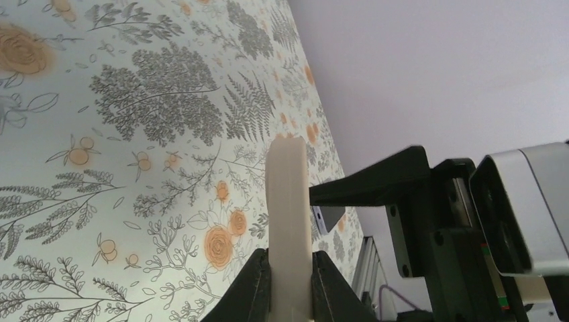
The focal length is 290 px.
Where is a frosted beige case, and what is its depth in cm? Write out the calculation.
Location: (287, 167)
Edges: (268, 230), (310, 229)
Size in pixels = sqrt((310 - 268)^2 + (230 - 229)^2) = 42 px
Physical size: about 1.2 cm
Distance = focal length * physical size / size in pixels = 290 * 1.2 / 42 = 8.3 cm
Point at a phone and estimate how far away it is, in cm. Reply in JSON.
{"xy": [327, 215], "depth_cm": 52.1}
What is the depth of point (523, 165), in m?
0.10
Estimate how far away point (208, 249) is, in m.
0.26
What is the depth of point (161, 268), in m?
0.22
